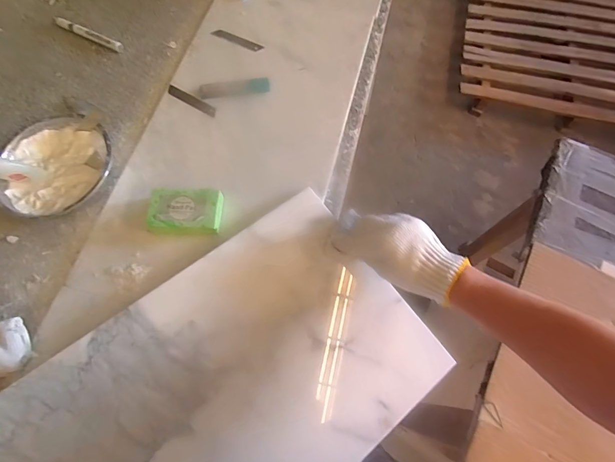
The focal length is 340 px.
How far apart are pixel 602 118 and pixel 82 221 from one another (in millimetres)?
1846

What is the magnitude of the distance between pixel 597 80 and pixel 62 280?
194.0 cm

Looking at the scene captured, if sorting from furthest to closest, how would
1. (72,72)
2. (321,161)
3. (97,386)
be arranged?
(72,72), (321,161), (97,386)

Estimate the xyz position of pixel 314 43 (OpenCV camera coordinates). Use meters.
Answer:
(0.012, -0.328, 0.604)

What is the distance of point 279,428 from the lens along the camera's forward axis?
15.51 inches

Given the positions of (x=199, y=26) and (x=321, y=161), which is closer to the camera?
(x=321, y=161)

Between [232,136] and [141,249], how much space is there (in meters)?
0.214

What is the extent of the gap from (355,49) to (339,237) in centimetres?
36.3

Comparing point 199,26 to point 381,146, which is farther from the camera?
point 381,146

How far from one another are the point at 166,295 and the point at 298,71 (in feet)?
1.344

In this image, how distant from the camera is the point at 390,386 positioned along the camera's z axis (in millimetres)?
418

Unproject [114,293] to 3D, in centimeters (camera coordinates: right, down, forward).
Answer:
(-25.0, 8.1, 44.6)

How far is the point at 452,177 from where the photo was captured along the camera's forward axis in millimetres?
1399

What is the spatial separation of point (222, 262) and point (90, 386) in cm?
19.5

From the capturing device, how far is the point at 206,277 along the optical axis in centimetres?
42.6

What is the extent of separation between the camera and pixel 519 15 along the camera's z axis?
1.533m

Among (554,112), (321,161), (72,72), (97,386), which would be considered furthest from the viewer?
(554,112)

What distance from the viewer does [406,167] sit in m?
1.448

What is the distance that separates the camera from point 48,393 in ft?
1.221

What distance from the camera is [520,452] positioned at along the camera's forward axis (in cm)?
51.2

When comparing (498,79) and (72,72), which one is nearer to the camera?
(72,72)

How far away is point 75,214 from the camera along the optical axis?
1.618ft

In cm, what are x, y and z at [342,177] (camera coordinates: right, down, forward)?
(5.3, -8.1, 52.0)
